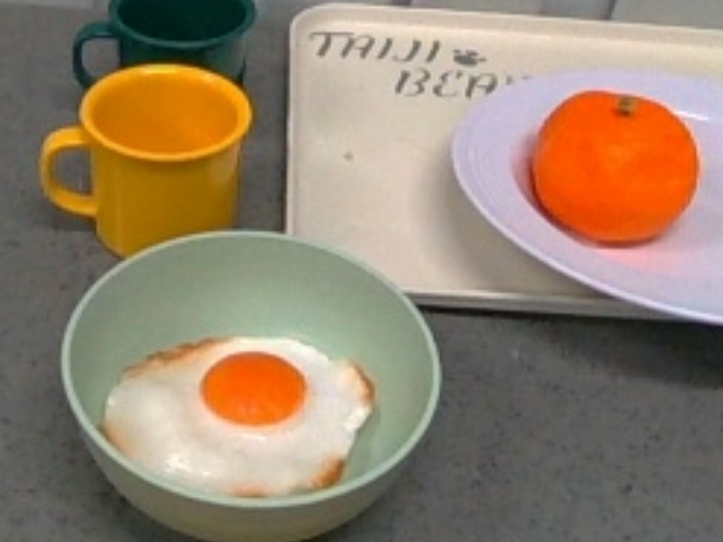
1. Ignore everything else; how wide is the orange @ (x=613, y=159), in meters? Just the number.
0.074
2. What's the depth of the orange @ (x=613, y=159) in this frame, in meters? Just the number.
0.529
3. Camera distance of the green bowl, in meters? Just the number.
0.469
